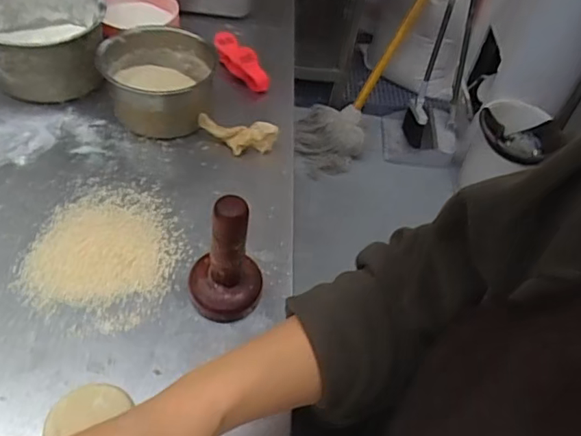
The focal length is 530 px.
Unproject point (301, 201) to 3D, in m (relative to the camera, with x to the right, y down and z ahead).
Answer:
(0.034, -0.052, 1.709)

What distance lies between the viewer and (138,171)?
60.2cm

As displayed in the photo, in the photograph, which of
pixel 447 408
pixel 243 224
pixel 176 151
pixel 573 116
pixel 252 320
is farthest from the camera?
pixel 573 116

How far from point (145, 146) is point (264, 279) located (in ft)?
0.75

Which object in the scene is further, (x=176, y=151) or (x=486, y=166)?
(x=486, y=166)

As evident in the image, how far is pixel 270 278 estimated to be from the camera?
53.1 centimetres

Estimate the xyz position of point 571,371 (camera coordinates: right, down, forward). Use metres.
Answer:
(0.120, 0.065, 0.226)

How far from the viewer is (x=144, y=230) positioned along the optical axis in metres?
0.55

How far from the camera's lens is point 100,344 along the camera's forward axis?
46.6 centimetres

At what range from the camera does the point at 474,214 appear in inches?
10.89

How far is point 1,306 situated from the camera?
1.567 ft

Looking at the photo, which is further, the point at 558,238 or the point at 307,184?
the point at 307,184

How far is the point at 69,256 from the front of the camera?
514mm

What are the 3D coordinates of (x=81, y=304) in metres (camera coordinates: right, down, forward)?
(-0.189, 0.078, 0.487)

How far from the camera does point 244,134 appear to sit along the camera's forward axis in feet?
2.09

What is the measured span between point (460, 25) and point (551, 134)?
1.744 ft

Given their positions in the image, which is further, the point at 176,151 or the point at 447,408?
the point at 176,151

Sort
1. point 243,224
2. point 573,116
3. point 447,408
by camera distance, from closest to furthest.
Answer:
point 447,408
point 243,224
point 573,116

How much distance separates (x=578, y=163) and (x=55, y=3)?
0.66 metres

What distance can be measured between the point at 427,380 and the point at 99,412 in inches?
10.15

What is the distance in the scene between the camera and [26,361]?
44.9 centimetres

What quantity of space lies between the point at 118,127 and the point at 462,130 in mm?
1535

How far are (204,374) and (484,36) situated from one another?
6.659 ft
